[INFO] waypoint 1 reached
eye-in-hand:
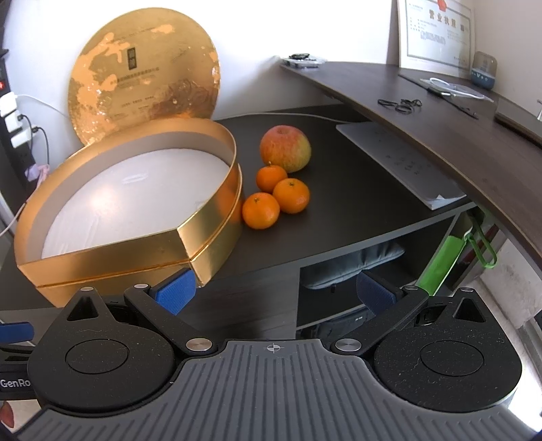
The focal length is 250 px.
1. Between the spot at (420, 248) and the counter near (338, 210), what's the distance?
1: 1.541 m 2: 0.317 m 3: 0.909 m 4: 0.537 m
2
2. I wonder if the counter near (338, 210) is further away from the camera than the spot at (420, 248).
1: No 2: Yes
1
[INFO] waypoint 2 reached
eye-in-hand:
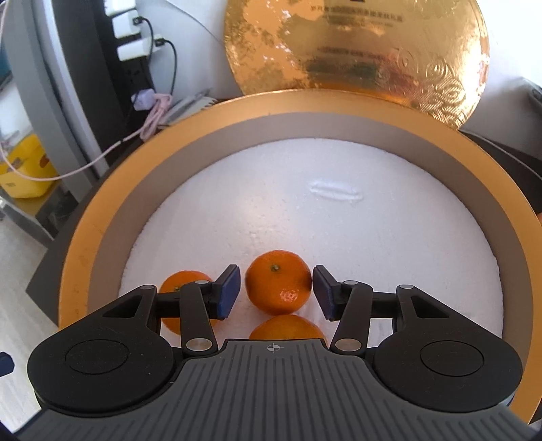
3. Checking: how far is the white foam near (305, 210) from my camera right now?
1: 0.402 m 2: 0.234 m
2
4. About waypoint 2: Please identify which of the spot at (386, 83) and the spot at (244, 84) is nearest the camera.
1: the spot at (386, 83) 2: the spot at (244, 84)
1
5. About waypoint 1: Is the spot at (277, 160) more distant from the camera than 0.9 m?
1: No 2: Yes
1
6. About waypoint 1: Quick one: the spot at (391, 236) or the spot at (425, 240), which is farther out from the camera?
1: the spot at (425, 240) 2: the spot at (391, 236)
1
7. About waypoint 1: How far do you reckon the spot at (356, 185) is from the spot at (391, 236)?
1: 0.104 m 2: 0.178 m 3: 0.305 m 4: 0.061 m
1
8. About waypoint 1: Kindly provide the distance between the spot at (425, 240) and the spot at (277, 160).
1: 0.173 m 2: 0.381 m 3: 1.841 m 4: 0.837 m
2
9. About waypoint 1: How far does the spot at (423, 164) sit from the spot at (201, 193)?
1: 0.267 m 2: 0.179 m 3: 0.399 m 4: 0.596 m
3
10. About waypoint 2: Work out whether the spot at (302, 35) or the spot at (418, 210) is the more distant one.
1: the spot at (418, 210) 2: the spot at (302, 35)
2
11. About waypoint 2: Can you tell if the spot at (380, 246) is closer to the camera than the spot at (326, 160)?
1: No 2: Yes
2
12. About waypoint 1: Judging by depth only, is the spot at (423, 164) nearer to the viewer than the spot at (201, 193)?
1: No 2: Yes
1
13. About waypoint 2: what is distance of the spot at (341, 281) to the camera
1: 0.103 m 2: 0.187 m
2
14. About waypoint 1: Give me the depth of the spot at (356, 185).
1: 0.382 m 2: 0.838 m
1
